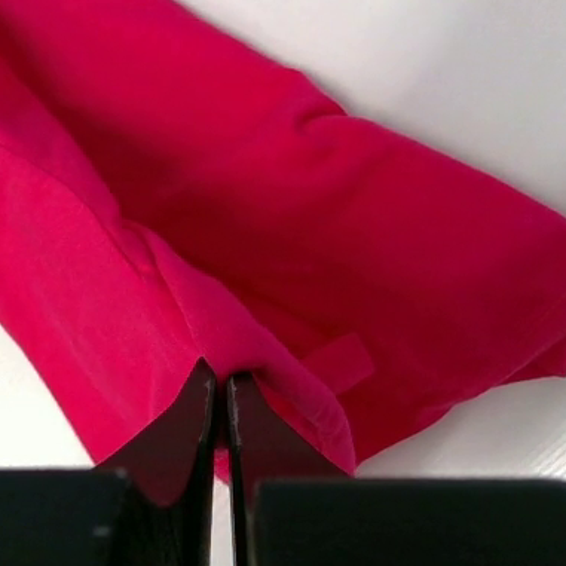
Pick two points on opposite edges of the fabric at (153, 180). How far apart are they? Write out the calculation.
True size ≈ 18.6 cm
Opposite edges: (43, 378), (234, 38)
Apparent size = √((234 - 43)² + (378 - 38)²) = 390 px
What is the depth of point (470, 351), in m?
0.212
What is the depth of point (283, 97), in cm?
24.0
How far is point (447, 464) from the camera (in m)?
0.225
